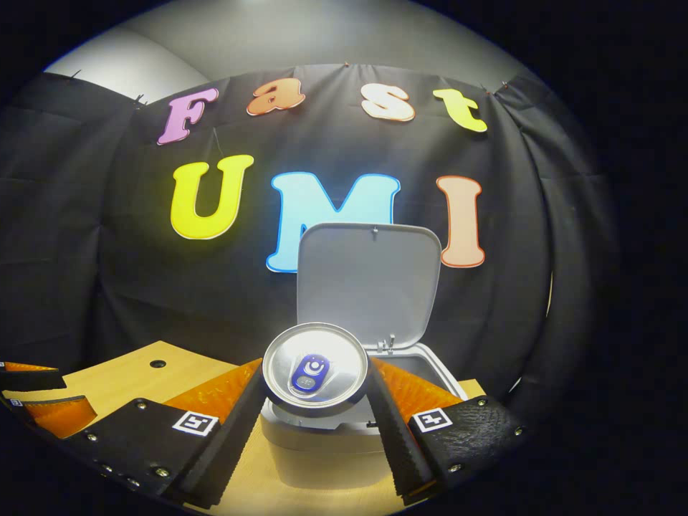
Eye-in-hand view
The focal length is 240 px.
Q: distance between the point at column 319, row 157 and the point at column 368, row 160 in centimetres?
14.1 centimetres.

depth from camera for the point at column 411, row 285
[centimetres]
31.0 centimetres.

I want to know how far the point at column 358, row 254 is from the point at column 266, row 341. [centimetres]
45.9 centimetres.

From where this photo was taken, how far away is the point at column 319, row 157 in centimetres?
60.4 centimetres.

